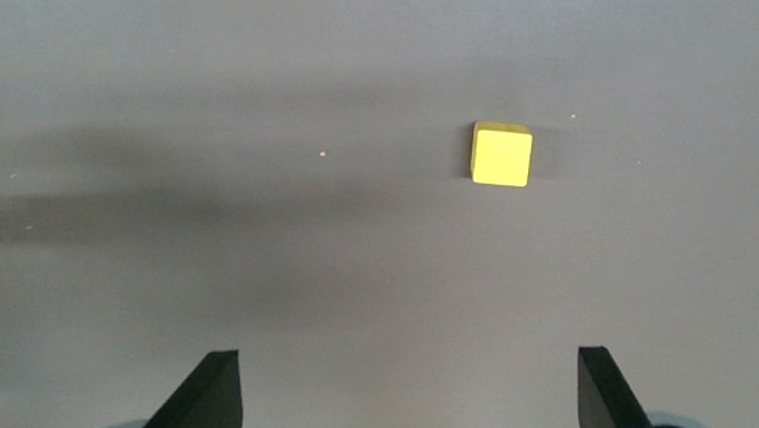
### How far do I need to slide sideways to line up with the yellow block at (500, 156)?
Probably 6.2 centimetres right.

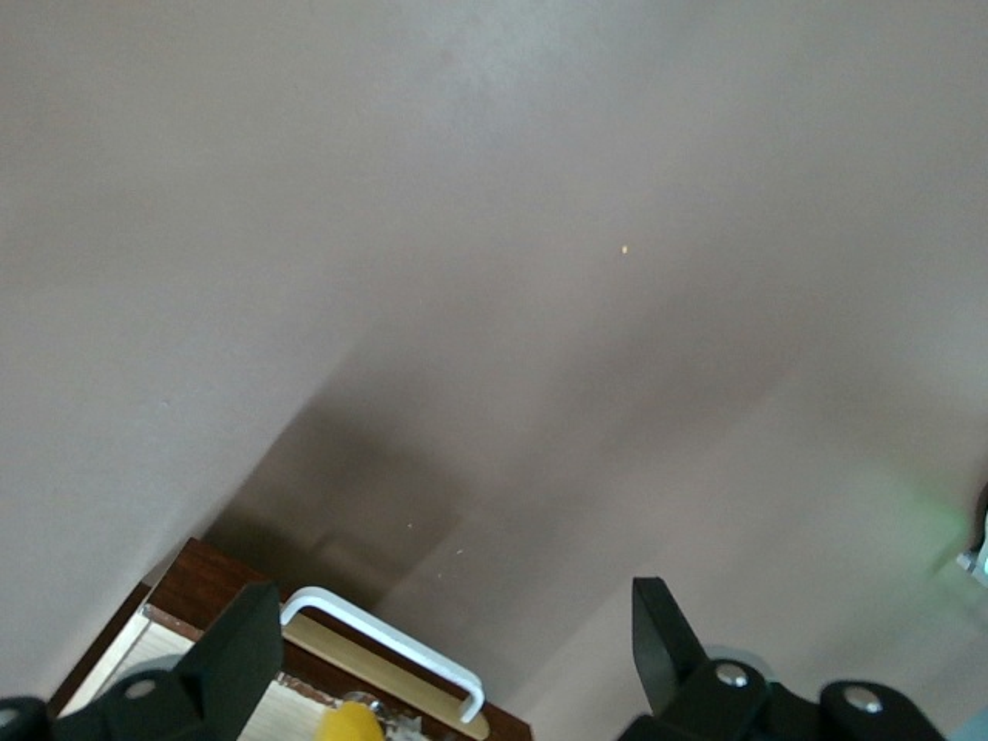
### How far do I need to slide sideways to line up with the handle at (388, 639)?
Probably 6.5 centimetres left.

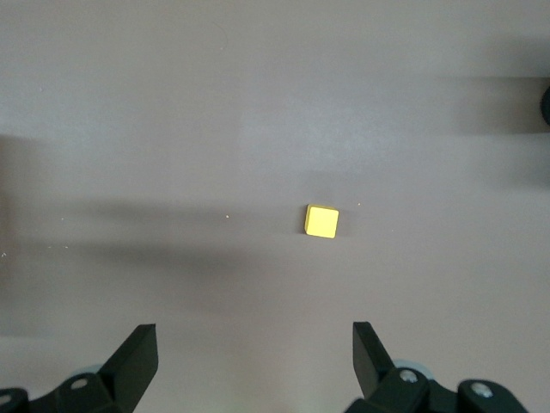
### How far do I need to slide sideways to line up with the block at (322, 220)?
Probably 9.4 centimetres right.

